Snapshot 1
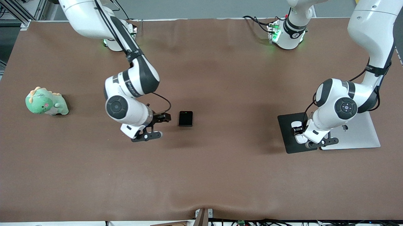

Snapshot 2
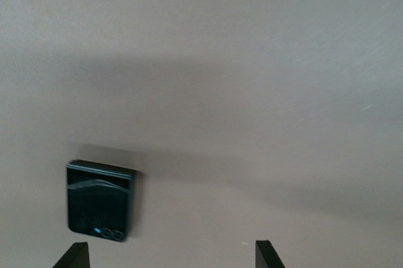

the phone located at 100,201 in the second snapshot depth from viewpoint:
30 cm
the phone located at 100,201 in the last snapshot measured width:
7 cm
